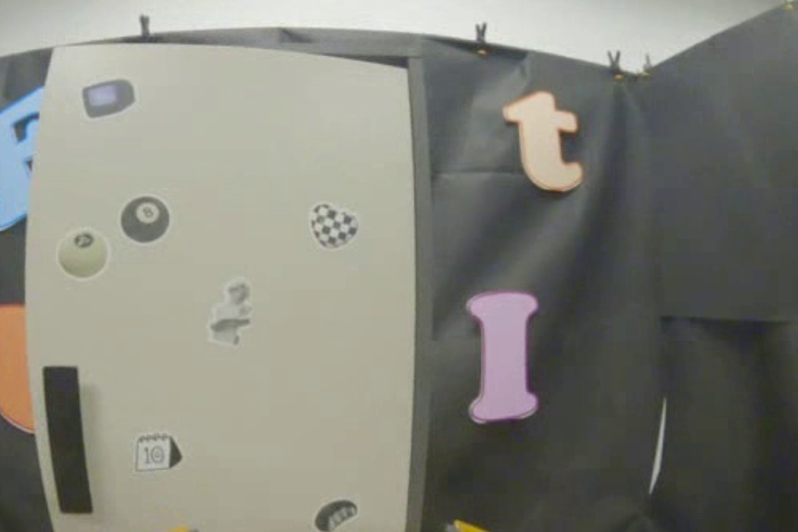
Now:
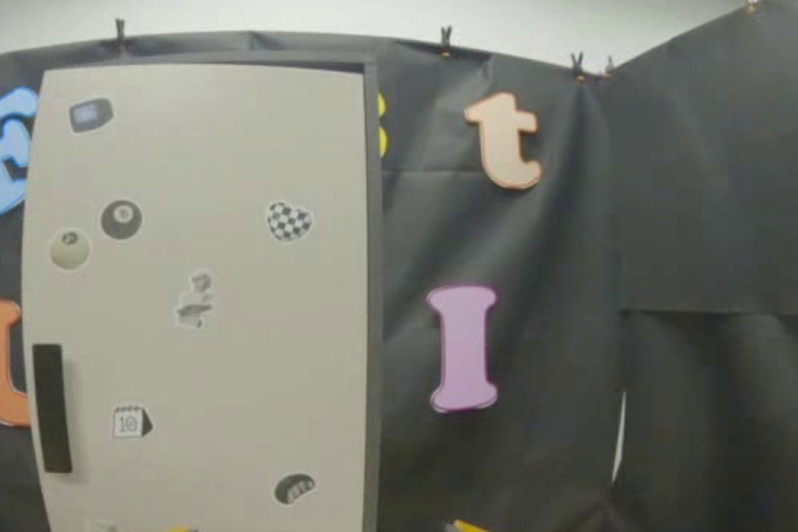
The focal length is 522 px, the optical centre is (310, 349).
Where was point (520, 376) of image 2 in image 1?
[560, 386]
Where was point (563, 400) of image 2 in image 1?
[603, 410]
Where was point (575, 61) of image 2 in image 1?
[613, 59]
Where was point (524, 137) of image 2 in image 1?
[565, 138]
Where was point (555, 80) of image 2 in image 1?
[593, 79]
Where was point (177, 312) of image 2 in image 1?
[211, 327]
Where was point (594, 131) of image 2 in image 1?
[634, 132]
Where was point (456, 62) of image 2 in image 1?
[493, 60]
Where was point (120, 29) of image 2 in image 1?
[144, 26]
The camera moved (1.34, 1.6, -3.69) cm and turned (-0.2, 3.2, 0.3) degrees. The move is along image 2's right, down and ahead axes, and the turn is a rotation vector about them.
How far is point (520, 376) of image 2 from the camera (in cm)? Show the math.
Same point in image 1: (560, 386)
Lens distortion: too large to triangulate
Depth by eye ≈ 112.8 cm
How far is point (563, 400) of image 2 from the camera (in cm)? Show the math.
Same point in image 1: (603, 410)
Lens distortion: too large to triangulate
Depth by eye ≈ 113.7 cm
